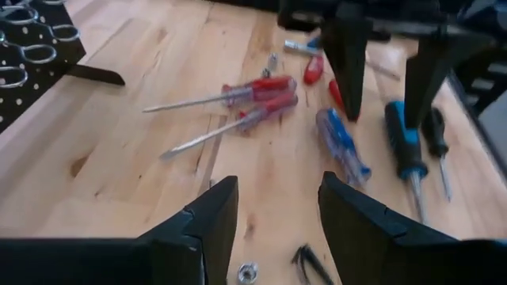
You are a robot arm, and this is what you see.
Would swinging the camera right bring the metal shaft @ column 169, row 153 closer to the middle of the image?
No.

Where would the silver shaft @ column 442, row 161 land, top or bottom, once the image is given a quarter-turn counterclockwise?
Top.

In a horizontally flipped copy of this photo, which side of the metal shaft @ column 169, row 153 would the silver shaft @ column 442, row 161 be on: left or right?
Left.

